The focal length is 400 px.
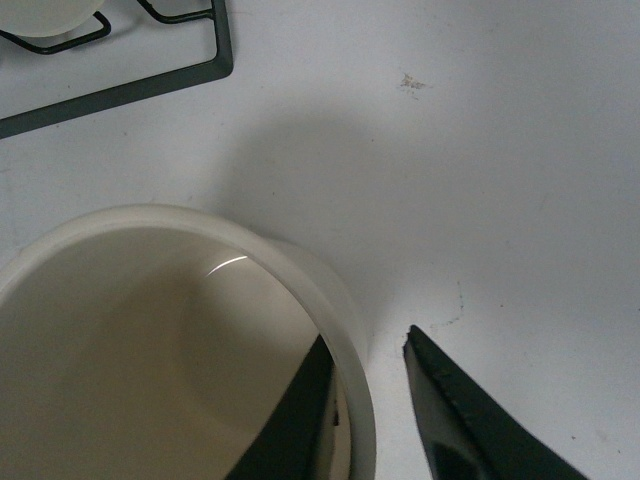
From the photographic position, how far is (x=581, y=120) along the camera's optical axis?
153 millimetres

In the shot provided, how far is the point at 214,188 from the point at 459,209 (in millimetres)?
108

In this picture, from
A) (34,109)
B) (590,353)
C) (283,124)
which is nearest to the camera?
(590,353)

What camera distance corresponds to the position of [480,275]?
15.6cm

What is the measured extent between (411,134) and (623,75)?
81mm

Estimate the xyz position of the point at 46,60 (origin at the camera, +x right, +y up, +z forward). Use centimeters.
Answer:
(-14.4, 9.7, 20.7)

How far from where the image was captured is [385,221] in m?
0.165

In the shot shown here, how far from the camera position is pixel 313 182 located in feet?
0.569

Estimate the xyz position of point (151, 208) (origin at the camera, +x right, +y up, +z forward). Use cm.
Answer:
(-3.3, 0.7, 7.7)

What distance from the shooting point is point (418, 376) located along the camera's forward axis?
0.087m

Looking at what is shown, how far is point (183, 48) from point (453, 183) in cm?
14.2

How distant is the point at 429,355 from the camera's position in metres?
0.086

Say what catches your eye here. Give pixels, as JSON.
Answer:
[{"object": "cup", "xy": [150, 339]}]

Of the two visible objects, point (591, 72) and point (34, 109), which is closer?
point (591, 72)

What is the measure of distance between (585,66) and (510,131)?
0.122 feet

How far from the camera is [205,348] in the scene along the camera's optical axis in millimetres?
165

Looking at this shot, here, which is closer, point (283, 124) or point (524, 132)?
point (524, 132)

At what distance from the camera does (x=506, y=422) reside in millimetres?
67
